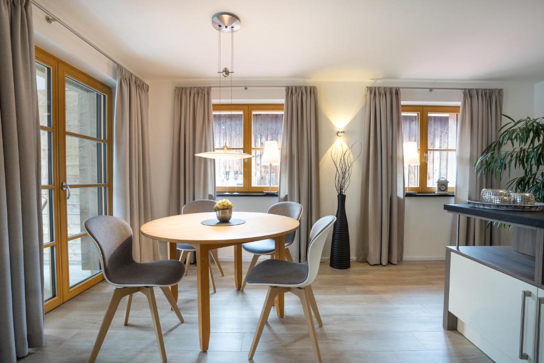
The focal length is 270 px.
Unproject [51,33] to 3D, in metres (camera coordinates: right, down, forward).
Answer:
(-1.72, -1.15, 2.07)

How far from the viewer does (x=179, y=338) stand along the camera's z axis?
190 cm

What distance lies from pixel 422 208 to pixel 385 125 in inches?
51.1

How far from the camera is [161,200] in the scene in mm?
3676

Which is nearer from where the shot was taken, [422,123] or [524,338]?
[524,338]

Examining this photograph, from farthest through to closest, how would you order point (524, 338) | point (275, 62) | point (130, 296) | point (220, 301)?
point (275, 62) > point (220, 301) > point (130, 296) > point (524, 338)

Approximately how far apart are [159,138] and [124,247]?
6.79 ft

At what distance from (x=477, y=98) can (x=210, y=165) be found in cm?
372

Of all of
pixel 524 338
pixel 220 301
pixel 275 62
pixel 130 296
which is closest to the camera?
pixel 524 338

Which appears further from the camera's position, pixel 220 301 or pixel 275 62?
pixel 275 62

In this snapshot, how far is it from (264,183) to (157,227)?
2019 millimetres

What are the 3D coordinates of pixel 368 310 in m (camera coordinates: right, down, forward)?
(0.83, 1.11, 2.30)

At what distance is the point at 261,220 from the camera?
231 centimetres

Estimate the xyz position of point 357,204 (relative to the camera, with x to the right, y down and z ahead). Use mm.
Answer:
(1191, 319, 3717)

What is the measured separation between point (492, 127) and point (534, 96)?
0.78 metres

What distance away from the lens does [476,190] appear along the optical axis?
358cm

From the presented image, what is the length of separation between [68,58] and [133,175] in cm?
125

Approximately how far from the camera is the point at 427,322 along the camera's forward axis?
2131 millimetres

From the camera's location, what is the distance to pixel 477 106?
3.60m

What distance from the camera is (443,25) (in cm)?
230

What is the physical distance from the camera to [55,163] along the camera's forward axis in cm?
234

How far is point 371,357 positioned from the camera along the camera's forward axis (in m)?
1.70
